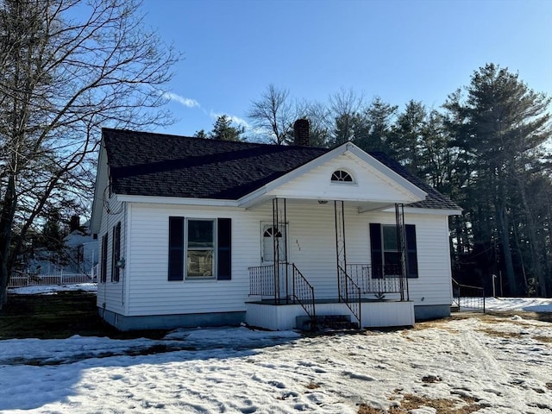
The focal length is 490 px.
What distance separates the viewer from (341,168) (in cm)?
1189

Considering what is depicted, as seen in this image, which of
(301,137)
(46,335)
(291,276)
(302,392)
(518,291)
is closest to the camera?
(302,392)

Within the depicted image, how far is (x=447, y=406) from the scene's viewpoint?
5234mm

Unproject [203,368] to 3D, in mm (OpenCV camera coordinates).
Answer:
(-1027, 2306, 6945)

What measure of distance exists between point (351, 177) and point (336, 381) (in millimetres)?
6662

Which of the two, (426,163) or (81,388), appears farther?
(426,163)

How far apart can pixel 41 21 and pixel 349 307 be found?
9.30 m

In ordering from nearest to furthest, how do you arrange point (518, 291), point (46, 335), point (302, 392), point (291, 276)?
point (302, 392) → point (46, 335) → point (291, 276) → point (518, 291)

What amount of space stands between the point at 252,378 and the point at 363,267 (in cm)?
808

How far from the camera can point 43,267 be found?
144ft

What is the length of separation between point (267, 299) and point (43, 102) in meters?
7.06

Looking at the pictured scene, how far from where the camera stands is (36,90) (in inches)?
413

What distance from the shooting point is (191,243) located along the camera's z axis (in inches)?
488

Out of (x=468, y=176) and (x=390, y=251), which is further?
(x=468, y=176)

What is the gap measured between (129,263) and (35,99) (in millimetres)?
4233

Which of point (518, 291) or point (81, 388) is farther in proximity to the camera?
point (518, 291)

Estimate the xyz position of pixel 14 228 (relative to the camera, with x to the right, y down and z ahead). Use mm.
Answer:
(-10934, 883, 20344)

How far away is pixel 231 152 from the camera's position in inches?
622

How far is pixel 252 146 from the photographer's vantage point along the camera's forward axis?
16.8 metres

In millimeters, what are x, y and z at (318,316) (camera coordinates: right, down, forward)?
(975, 2492, 11125)

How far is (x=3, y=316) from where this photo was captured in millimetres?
16141

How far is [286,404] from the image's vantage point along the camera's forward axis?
17.1 feet

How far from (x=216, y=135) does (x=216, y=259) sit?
34.4m
